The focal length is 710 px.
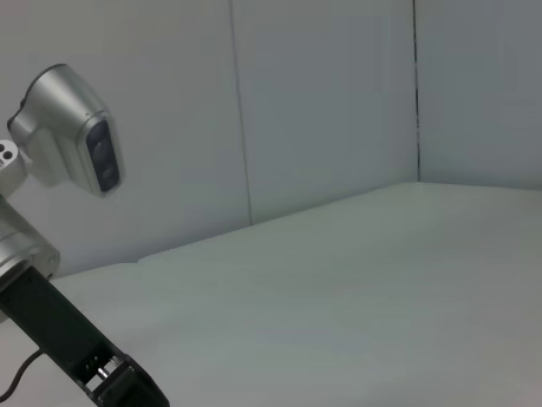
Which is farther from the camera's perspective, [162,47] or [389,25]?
[389,25]

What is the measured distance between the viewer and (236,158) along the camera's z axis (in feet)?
3.46

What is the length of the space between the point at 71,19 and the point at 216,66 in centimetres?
21.7

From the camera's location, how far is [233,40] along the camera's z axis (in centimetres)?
102.8

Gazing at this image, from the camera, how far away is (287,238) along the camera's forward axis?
98.8 centimetres

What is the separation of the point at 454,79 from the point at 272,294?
609 mm

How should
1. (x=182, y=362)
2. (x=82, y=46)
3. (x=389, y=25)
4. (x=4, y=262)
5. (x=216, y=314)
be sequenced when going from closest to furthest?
1. (x=4, y=262)
2. (x=182, y=362)
3. (x=216, y=314)
4. (x=82, y=46)
5. (x=389, y=25)

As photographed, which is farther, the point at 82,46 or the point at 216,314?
the point at 82,46

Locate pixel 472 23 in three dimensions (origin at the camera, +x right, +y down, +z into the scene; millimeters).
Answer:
(316, -283, 1144)

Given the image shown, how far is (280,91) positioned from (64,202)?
375 millimetres

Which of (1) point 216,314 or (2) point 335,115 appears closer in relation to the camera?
(1) point 216,314

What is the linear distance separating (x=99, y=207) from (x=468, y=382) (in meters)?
0.57

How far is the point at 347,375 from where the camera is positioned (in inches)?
21.18

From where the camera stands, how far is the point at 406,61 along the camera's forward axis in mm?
1251

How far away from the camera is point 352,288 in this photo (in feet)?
2.44

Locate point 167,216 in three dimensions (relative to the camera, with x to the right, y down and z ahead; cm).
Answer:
(-14.5, 1.8, 99.5)

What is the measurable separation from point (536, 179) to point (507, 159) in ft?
0.19

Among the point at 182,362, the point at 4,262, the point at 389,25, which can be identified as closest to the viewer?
the point at 4,262

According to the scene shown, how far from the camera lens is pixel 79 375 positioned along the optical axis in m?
0.35

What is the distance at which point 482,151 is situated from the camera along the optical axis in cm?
117.6

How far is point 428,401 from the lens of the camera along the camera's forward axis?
1.599ft

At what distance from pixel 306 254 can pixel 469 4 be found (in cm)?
52.0

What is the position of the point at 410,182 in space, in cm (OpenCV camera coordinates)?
(25.0, -3.8, 129.2)
